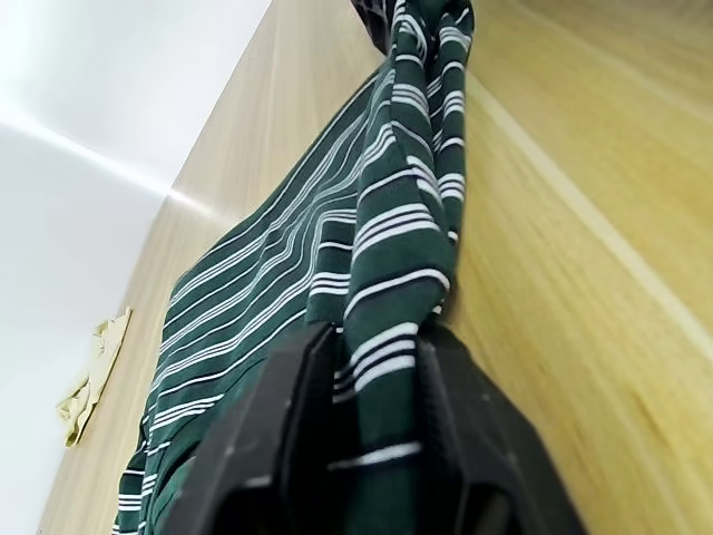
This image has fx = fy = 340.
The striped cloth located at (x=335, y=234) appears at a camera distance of 13.3 cm.
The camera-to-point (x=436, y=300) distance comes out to 8.6 cm.
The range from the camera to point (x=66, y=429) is 52.4 cm.
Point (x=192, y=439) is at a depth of 15.7 cm.
